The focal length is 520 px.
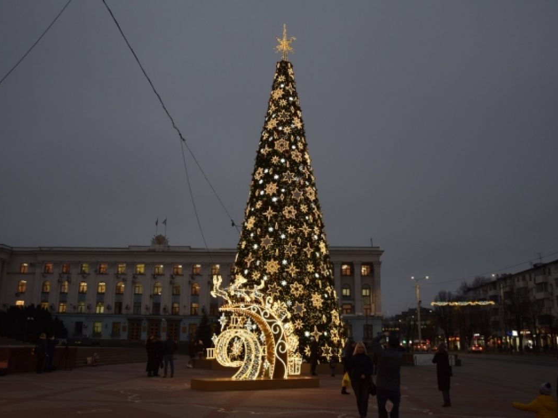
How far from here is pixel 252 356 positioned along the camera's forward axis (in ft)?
53.8

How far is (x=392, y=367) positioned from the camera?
8.34 m

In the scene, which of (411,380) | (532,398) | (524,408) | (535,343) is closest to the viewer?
(524,408)

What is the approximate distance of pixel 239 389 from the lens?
51.1 feet

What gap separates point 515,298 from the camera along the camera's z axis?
237ft

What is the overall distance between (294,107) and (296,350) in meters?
11.1

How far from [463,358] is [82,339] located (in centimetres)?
4963

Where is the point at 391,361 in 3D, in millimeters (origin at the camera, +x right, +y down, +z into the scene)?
(1793, 2439, 8346)

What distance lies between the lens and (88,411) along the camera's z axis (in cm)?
1095

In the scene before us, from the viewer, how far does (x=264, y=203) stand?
23.4 m

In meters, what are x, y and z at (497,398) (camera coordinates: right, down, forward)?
(6.21, 5.38, 14.85)

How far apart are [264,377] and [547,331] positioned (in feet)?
231

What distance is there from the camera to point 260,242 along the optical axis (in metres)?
23.1

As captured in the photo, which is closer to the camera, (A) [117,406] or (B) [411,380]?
(A) [117,406]

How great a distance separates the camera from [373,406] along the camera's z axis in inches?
521

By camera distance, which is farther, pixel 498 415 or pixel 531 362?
pixel 531 362

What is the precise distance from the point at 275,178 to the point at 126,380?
10.4 meters

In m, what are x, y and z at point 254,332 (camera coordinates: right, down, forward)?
(-1.06, 5.42, 22.95)

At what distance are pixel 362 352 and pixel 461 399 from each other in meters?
4.72

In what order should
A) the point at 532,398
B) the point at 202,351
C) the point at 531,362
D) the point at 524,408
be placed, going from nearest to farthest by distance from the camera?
the point at 524,408, the point at 532,398, the point at 202,351, the point at 531,362

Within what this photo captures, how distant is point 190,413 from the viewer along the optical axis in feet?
35.5

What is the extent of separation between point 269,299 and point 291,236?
616 centimetres
